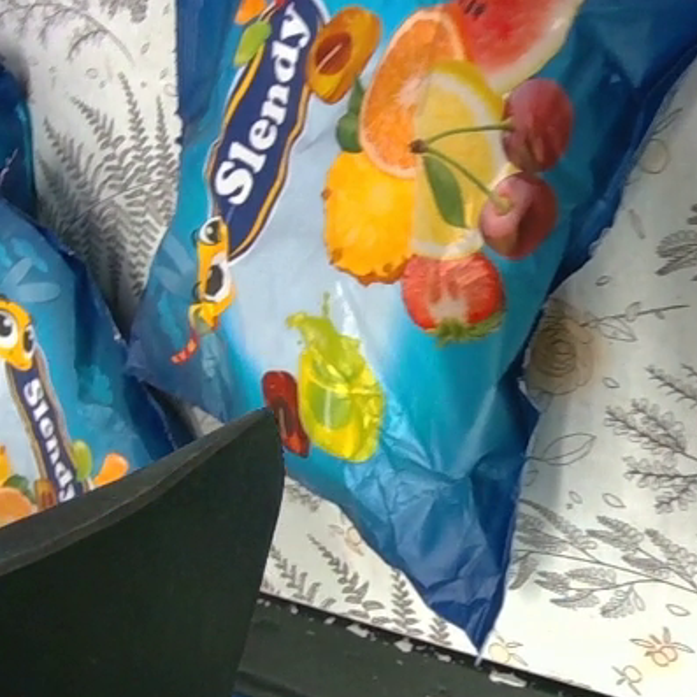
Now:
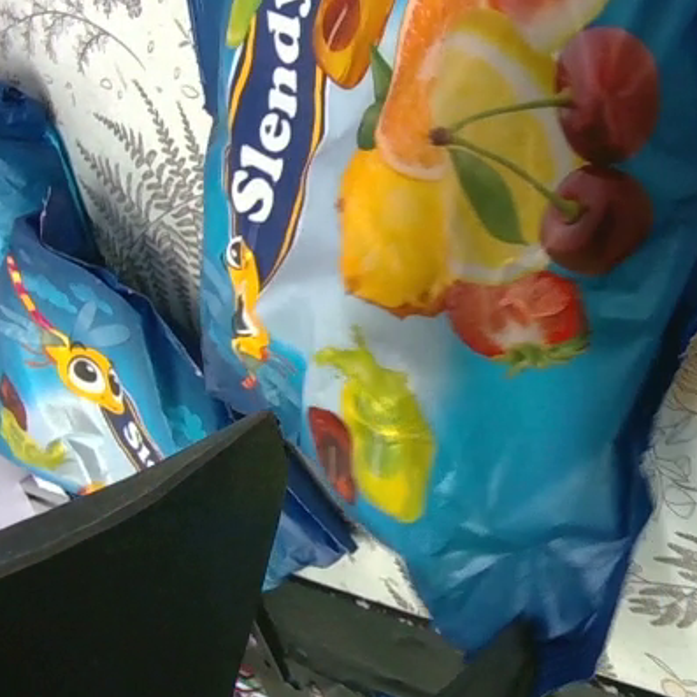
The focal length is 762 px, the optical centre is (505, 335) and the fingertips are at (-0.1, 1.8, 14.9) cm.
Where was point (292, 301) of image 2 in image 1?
[260, 274]
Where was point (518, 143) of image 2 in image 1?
[470, 154]
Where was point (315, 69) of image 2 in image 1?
[303, 86]
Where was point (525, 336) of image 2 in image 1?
[454, 309]
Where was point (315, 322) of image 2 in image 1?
[278, 293]
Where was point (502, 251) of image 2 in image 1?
[451, 234]
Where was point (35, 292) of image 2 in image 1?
out of view
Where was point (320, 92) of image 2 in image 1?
[304, 104]
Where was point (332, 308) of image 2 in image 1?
[298, 281]
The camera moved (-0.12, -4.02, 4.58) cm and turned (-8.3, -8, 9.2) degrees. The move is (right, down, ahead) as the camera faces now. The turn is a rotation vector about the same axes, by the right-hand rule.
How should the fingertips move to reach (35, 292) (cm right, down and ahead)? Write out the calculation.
In image 1: out of view, so can't triangulate
Depth by eye ≈ 31.2 cm
Right of the camera ≈ -19.5 cm
Down from the camera ≈ -1.8 cm
From the fingertips = (right, down, depth) - fingertips = (-19.5, -1.8, 31.2) - (-0.1, 1.8, 14.9) = (-19.4, -3.6, 16.3) cm
Is that point where the fingertips would close? no
